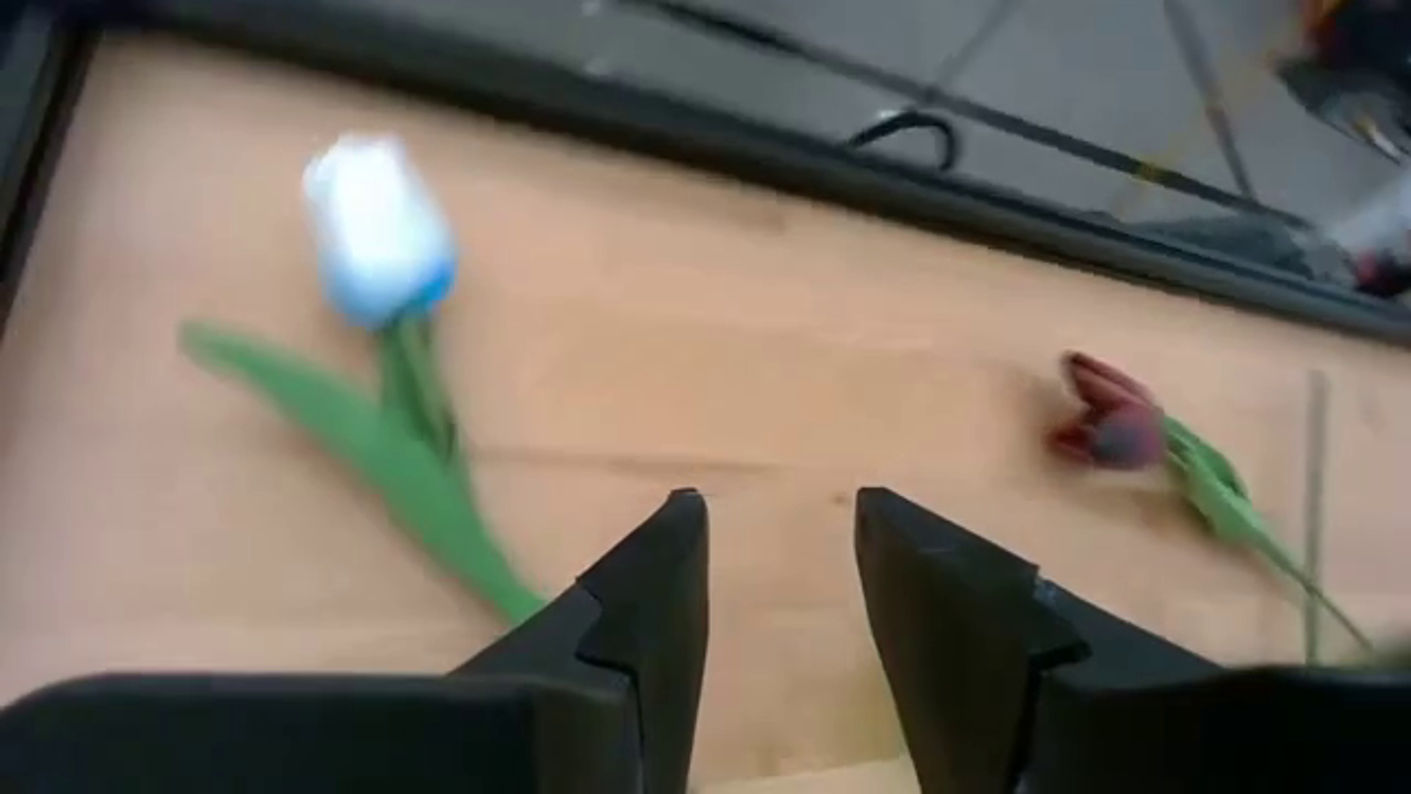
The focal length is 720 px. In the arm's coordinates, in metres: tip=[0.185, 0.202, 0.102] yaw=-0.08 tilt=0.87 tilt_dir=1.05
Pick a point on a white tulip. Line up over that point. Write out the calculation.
White tulip: pixel (378, 219)
Going straight down, the gripper lands at: (570, 614)
Offset right in the image ≈ -0.067 m
Offset up in the image ≈ 0.089 m
Image right, in the arm's axes = (cos(yaw), sin(yaw)) = (cos(-0.08), sin(-0.08)) = (0.997, -0.080)
Image up, in the arm's axes = (-sin(yaw), cos(yaw)) = (0.080, 0.997)
Move = offset right · image right + offset up · image up = -0.067 · (0.997, -0.080) + 0.089 · (0.080, 0.997) = (-0.060, 0.094) m
Target = tip + move = (0.185, 0.202) + (-0.060, 0.094) = (0.125, 0.296) m
Length of the move = √((-0.060)² + 0.094²) = 0.112 m
Lined up before the move (within 0.02 m)? 0.112 ≥ 0.02, so no
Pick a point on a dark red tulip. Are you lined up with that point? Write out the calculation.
Dark red tulip: pixel (1103, 415)
Going straight down, the gripper lands at: (570, 614)
Offset right in the image ≈ 0.203 m
Offset up in the image ≈ 0.085 m
Image right, in the arm's axes = (cos(yaw), sin(yaw)) = (cos(-0.08), sin(-0.08)) = (0.997, -0.080)
Image up, in the arm's axes = (-sin(yaw), cos(yaw)) = (0.080, 0.997)
Move = offset right · image right + offset up · image up = 0.203 · (0.997, -0.080) + 0.085 · (0.080, 0.997) = (0.209, 0.069) m
Target = tip + move = (0.185, 0.202) + (0.209, 0.069) = (0.394, 0.271) m
Length of the move = √(0.209² + 0.069²) = 0.220 m
Lined up (within 0.02 m)? 0.220 ≥ 0.02, so no
